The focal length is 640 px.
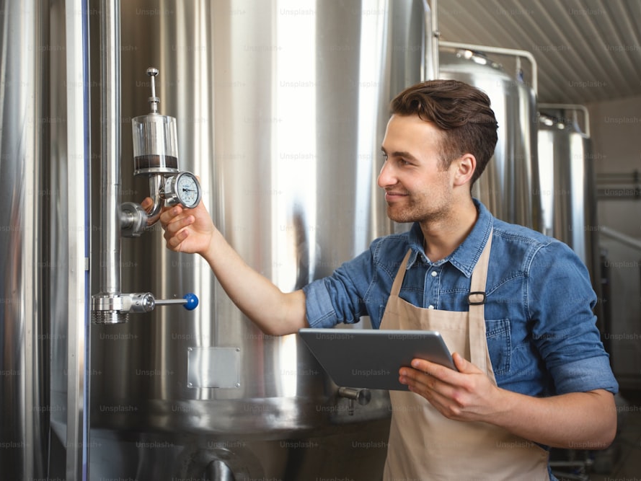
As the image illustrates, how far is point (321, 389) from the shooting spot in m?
1.81

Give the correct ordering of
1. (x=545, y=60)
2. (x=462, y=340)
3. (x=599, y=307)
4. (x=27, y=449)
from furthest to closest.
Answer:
(x=545, y=60) → (x=599, y=307) → (x=27, y=449) → (x=462, y=340)

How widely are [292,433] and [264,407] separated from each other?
0.36 ft

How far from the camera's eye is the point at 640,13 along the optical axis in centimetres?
542

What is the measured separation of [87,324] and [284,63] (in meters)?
0.96

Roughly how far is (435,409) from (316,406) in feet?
1.47

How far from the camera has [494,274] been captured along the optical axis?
57.2 inches

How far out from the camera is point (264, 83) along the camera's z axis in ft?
5.89

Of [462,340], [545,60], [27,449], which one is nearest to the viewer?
[462,340]

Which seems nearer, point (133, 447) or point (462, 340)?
point (462, 340)

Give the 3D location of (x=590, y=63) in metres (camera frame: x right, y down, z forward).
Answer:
(2.92, -1.91, 6.82)

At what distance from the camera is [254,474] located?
180 cm

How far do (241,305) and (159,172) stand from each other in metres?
0.41

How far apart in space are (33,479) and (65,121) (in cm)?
104

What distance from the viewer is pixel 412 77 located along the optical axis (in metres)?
2.11

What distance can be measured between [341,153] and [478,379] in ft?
2.84

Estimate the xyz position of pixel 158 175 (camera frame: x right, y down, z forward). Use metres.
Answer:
(-0.36, -0.15, 1.44)

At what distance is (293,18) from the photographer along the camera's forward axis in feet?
6.00

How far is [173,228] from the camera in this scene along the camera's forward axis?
1.51 m

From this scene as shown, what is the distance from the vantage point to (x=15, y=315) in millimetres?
1691

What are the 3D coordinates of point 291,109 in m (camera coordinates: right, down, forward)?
(-0.08, -0.37, 1.81)

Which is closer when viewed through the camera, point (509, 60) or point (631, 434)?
point (631, 434)

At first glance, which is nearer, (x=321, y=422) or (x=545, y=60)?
(x=321, y=422)
